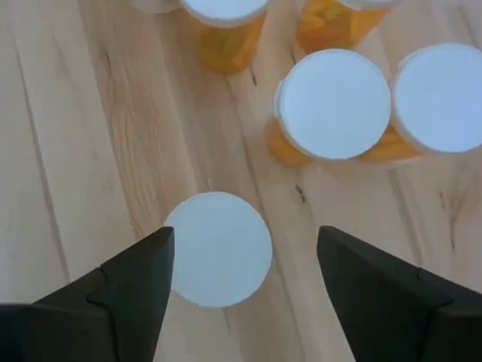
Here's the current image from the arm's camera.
To centre the round white cap at pixel column 452, row 88 in the next shot, should the wrist yaw right or left?
Answer: right
Suppose the bottle at pixel column 227, row 20 was accidentally set down in the round white cap at pixel column 452, row 88's spot. To return it, should it go right or left in this view?
Answer: left
Scrolling through this picture from its lower end, which of the bottle at pixel column 227, row 20 or the round white cap at pixel column 452, row 88 do you come across first?
Answer: the round white cap
